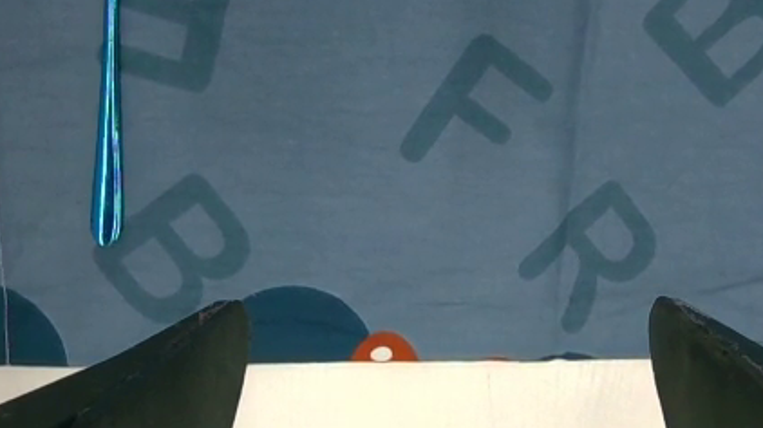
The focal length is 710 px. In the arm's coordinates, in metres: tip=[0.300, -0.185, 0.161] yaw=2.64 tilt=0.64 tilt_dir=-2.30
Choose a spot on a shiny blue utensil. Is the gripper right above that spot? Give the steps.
Shiny blue utensil: at (109, 148)
Spot straight below the gripper: (393, 188)
Gap right in the image ≈ -0.107 m
Gap up in the image ≈ 0.019 m
Image right, in the arm's axes = (cos(yaw), sin(yaw)) = (cos(2.64), sin(2.64)) = (-0.877, 0.481)
Image up, in the arm's axes = (-sin(yaw), cos(yaw)) = (-0.481, -0.877)
Move = gap right × image right + gap up × image up = -0.107 × (-0.877, 0.481) + 0.019 × (-0.481, -0.877) = (0.085, -0.068) m
Goal = tip + move = (0.300, -0.185) + (0.085, -0.068) = (0.385, -0.253) m
Length of the move = √(0.085² + (-0.068)²) = 0.109 m
Lined up (within 0.02 m)? 0.109 ≥ 0.02, so no
